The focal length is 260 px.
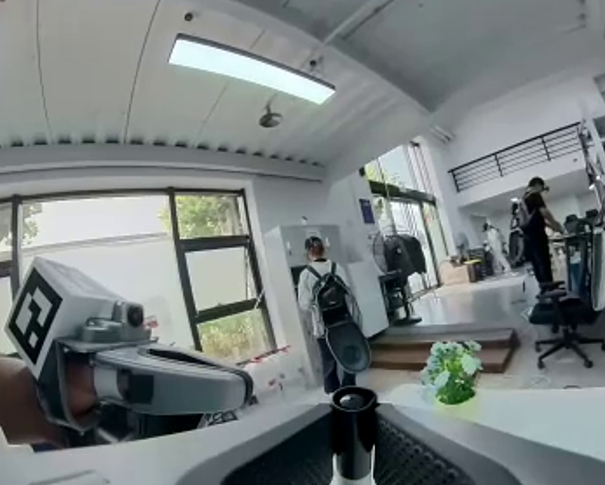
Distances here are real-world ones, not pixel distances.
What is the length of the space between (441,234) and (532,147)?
3.200m

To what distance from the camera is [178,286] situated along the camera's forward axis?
291.3cm

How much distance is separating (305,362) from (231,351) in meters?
0.944

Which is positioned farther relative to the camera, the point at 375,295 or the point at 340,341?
the point at 375,295

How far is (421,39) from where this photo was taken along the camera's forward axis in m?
1.795

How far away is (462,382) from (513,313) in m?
3.129

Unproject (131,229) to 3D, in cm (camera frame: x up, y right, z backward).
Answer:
(18.1, -189.8, -280.1)

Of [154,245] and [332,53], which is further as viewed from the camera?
[154,245]

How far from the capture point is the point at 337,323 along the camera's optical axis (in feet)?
7.192

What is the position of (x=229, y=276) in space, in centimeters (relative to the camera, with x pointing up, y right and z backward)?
(-40.6, -91.2, -326.7)

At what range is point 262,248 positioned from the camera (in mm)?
3331

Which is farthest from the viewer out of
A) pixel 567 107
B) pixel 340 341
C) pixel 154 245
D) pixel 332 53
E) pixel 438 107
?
pixel 567 107

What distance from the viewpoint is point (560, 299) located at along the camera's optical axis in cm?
137.5

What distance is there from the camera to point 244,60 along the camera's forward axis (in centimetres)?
152.7

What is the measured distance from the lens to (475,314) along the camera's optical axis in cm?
282.1

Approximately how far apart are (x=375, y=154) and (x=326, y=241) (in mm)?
1311

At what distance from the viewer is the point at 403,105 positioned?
273.7cm
